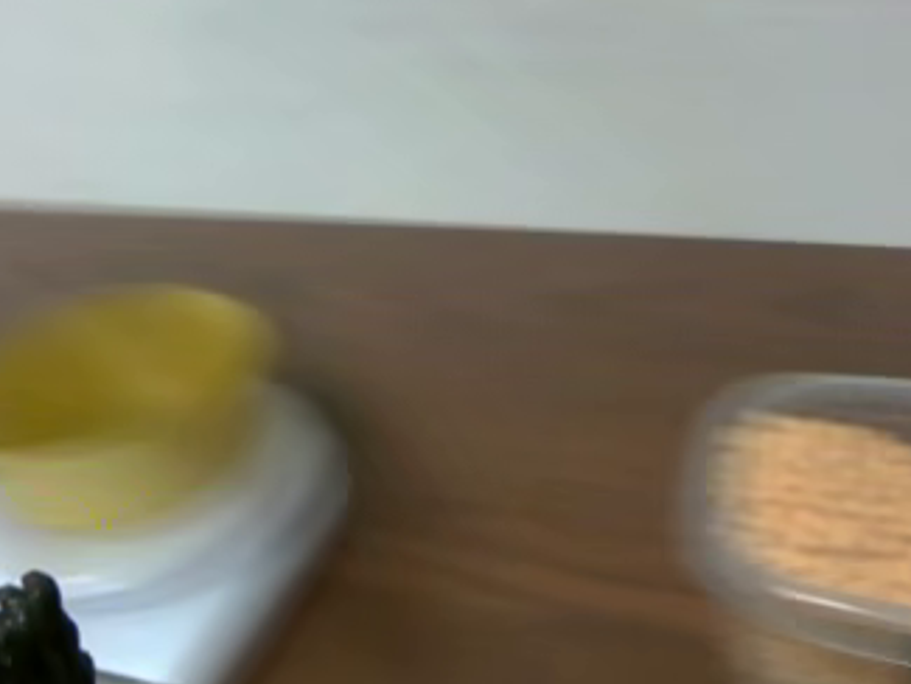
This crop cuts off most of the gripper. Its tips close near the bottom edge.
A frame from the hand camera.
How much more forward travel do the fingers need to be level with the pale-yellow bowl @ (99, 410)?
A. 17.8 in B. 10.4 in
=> B
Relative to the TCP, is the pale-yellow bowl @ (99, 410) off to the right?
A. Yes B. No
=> B
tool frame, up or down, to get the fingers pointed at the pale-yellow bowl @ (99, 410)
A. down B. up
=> A
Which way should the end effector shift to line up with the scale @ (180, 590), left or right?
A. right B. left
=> B
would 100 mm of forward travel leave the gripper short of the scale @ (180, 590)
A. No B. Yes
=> B
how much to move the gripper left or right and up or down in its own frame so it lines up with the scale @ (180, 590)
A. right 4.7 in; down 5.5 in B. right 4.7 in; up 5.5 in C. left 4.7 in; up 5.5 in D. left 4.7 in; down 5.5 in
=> D
